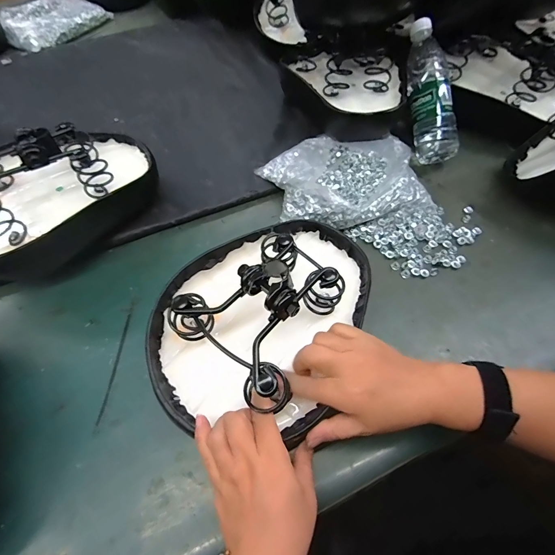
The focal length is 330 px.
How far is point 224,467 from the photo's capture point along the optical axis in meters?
0.29

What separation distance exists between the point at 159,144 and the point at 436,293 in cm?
52.6

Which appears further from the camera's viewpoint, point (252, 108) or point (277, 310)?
point (252, 108)

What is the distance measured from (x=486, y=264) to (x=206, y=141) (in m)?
0.51

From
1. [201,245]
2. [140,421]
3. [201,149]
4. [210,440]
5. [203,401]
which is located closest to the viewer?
[210,440]

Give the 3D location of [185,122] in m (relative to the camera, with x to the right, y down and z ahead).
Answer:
(-0.180, -0.303, 0.633)

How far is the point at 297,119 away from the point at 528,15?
0.54 metres

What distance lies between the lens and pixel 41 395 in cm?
39.7

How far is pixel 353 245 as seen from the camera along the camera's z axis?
1.395 ft

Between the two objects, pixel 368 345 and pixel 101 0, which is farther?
pixel 101 0

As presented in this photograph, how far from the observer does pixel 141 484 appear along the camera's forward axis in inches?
13.76

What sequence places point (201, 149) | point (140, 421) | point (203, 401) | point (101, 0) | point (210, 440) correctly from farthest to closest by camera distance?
point (101, 0), point (201, 149), point (140, 421), point (203, 401), point (210, 440)

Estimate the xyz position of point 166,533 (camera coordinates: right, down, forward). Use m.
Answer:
(-0.109, 0.250, 0.321)

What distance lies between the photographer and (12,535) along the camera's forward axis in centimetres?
32.6

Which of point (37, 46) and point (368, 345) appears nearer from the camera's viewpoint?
point (368, 345)

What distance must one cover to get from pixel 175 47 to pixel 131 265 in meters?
0.62

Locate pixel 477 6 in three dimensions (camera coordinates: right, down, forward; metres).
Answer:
(0.367, -0.497, 0.597)

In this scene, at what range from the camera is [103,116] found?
0.65 metres

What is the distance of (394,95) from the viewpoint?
0.54 metres

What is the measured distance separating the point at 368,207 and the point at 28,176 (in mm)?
522

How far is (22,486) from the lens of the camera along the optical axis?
1.147 feet

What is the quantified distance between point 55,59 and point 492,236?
1.00 m

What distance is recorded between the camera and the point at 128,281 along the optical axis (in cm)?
47.1
